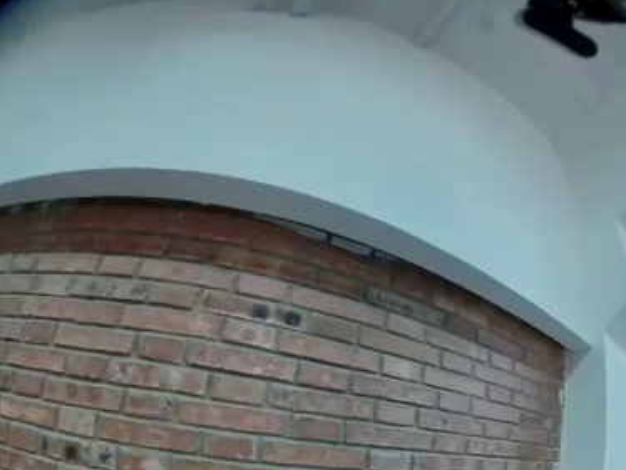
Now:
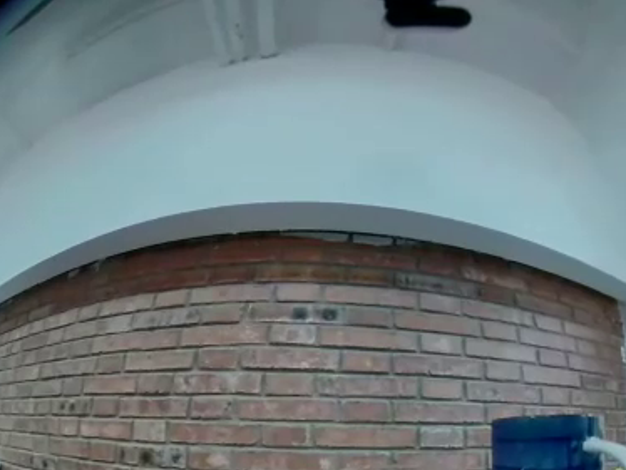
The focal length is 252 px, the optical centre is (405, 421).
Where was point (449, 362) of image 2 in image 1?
[406, 388]
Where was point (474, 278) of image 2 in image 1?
[443, 307]
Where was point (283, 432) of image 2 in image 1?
[227, 442]
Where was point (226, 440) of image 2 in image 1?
[163, 444]
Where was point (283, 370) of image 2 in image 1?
[234, 373]
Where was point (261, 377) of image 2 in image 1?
[208, 377]
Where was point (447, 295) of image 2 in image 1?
[415, 319]
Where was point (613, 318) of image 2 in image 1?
[558, 363]
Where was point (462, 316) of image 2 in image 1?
[425, 344]
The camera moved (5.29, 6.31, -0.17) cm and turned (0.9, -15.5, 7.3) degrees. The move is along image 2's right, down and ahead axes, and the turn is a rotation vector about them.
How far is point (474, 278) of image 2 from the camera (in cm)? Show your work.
Same point in image 1: (443, 307)
Lens distortion: too large to triangulate
Depth ≈ 65.4 cm
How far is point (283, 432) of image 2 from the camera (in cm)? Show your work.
Same point in image 1: (227, 442)
Lens distortion: too large to triangulate
Depth ≈ 52.8 cm
